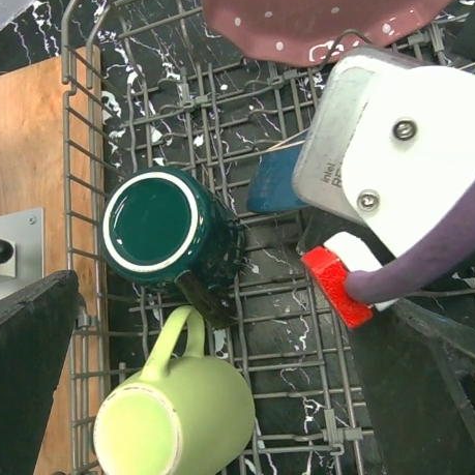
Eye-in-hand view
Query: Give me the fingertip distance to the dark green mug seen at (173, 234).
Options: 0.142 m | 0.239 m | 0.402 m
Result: 0.142 m
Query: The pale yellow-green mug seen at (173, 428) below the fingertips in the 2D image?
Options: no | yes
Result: yes
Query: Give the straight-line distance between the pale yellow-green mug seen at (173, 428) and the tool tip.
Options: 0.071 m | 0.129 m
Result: 0.129 m
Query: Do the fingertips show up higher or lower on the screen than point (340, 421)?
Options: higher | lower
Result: higher
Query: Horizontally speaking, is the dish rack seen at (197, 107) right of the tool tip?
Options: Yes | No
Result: No
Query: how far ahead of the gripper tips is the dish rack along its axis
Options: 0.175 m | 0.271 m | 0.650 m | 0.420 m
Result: 0.271 m
